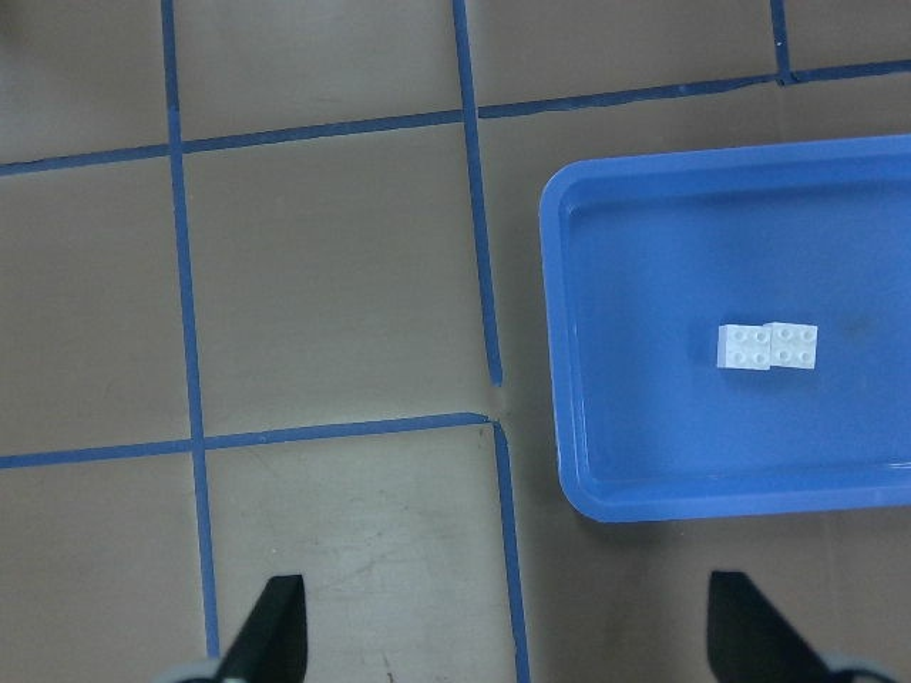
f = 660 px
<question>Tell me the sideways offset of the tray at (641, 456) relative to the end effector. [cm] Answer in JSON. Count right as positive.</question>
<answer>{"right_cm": 12.7}</answer>
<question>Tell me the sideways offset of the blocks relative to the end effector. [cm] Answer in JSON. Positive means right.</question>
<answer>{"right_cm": 21.6}</answer>
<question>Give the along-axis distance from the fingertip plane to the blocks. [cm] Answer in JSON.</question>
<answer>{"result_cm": 32.8}</answer>
